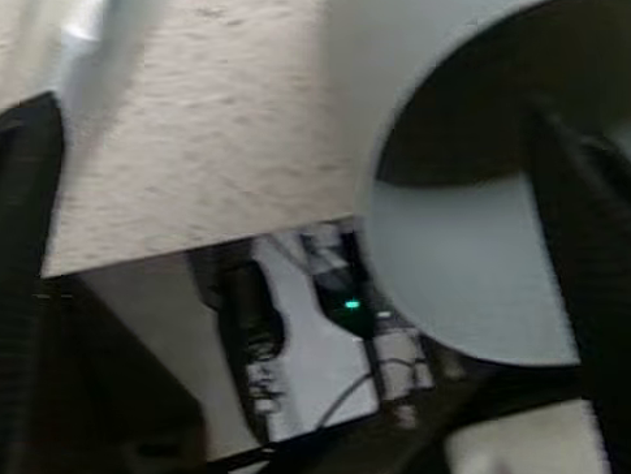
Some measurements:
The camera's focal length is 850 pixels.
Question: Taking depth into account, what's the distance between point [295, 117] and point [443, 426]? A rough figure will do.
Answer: 0.18 m

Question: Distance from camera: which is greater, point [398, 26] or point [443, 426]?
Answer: Point [443, 426]

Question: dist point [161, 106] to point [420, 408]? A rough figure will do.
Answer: 0.21 m

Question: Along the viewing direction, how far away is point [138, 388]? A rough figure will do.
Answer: 1.38 m

